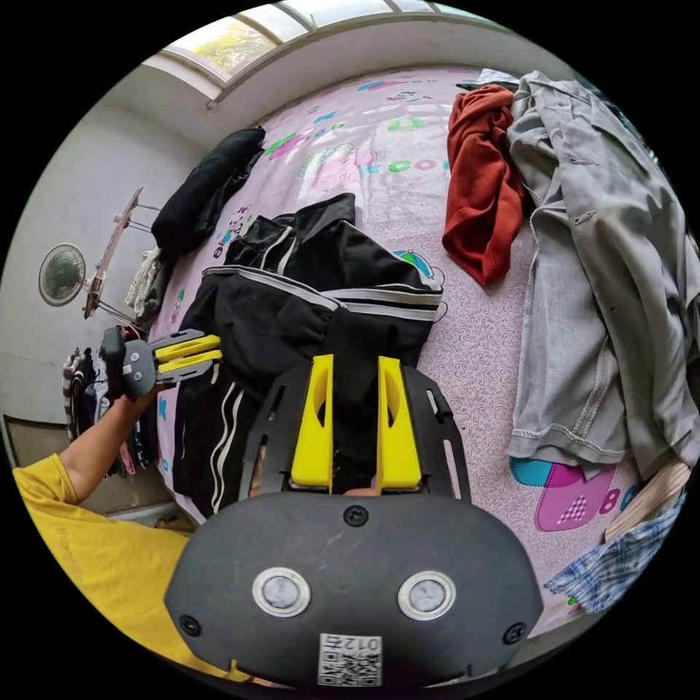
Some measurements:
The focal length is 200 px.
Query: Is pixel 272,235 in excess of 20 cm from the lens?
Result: yep
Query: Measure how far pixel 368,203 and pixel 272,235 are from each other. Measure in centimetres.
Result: 17 cm or so.
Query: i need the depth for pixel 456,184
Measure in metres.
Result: 0.16 m.
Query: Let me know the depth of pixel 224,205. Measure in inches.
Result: Approximately 20 in.
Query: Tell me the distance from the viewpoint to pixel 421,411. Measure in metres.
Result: Looks like 0.08 m.
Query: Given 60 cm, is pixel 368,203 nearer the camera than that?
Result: yep
